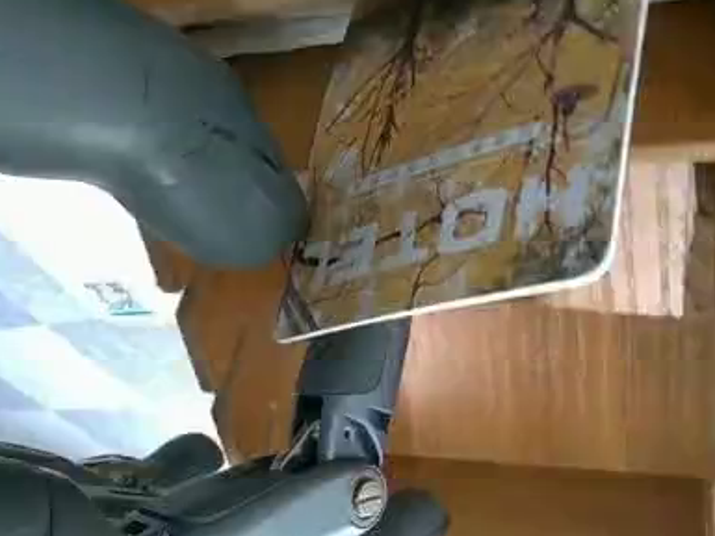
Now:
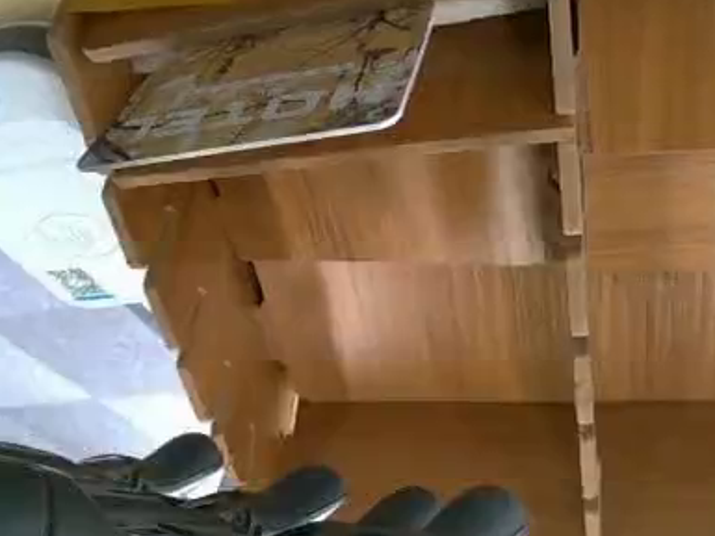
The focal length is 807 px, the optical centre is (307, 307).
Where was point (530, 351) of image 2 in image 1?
[637, 415]
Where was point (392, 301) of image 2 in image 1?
[472, 344]
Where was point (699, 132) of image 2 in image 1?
out of view
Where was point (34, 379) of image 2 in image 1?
[91, 383]
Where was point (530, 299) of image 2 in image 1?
[644, 353]
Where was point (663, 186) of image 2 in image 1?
out of view
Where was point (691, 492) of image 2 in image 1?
out of view
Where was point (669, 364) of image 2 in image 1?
out of view
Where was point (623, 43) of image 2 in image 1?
out of view
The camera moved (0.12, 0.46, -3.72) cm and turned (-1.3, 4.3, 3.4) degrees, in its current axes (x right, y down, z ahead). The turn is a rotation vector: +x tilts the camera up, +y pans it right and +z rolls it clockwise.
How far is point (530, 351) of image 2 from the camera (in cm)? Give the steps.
Same point in image 1: (637, 415)
Lens distortion: small
Corrected for the turn = (637, 415) rotated by (1.3, -4.3, -3.4) degrees = (573, 376)
Parallax in x = 573 - 530 = 43 px
Pixels from centre = 573 - 307 = 266 px
Depth = (focal length · move right - pixels from centre · move ahead) / parallax = (807 · 0.12 - 266 · (-3.72)) / 43 = (96.84 - (-989.52)) / 43 = 1086.36 / 43 = 25.3 cm
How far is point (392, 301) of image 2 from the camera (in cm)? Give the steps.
Same point in image 1: (472, 344)
Lens distortion: small
Corrected for the turn = (472, 344) rotated by (1.3, -4.3, -3.4) degrees = (411, 317)
Parallax in x = 411 - 392 = 19 px
Pixels from centre = 411 - 307 = 104 px
Depth = (focal length · move right - pixels from centre · move ahead) / parallax = (807 · 0.12 - 104 · (-3.72)) / 19 = (96.84 - (-386.88)) / 19 = 483.72 / 19 = 25.5 cm
